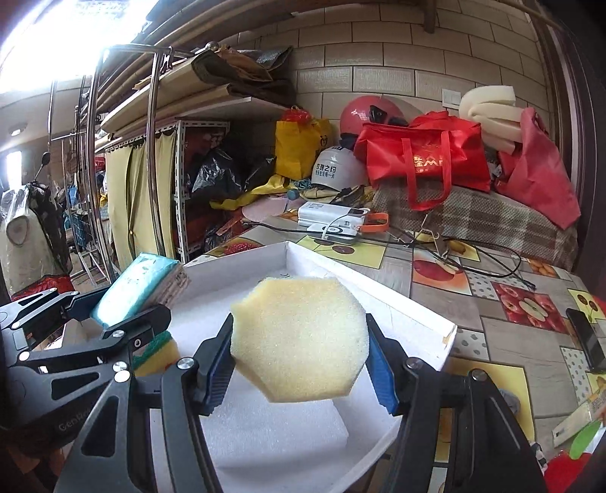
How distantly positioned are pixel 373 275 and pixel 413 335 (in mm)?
147

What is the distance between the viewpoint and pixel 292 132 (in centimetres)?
73.4

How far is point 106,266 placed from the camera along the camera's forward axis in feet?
1.832

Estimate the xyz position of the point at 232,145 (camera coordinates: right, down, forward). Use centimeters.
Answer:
(-30.0, -49.4, 92.1)

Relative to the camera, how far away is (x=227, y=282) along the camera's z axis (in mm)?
285

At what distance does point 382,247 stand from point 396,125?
1.610ft

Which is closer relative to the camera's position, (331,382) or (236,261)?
(331,382)

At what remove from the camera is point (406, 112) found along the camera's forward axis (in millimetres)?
657

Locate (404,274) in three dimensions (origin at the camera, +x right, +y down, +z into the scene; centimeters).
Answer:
(16.2, 2.7, 34.0)

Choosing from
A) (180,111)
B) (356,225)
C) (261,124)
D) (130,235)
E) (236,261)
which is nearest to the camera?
(236,261)

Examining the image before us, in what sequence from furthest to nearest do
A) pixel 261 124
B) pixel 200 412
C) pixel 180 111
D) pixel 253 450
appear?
pixel 261 124 → pixel 180 111 → pixel 253 450 → pixel 200 412

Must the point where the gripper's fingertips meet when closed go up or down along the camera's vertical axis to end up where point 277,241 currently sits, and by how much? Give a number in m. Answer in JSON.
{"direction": "up", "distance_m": 0.067}

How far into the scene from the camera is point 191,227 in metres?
0.968

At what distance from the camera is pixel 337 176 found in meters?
0.758

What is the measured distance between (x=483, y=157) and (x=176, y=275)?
75.6cm

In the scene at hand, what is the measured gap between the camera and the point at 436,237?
1.290 ft

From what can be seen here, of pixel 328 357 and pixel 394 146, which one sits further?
pixel 394 146

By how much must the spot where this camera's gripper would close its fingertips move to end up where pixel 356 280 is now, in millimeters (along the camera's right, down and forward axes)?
(62, -10, 127)

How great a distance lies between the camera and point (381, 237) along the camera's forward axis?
1.551 feet

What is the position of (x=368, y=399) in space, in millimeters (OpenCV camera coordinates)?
(53, 111, 154)

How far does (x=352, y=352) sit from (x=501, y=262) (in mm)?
509

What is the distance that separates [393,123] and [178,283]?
0.778 meters

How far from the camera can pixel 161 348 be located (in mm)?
154

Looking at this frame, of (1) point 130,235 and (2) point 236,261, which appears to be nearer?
(2) point 236,261

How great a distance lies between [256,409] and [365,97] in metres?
0.891

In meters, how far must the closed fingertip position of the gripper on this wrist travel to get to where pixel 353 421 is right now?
0.091

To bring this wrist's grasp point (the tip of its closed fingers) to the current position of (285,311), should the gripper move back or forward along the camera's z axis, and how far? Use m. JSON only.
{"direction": "back", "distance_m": 0.023}
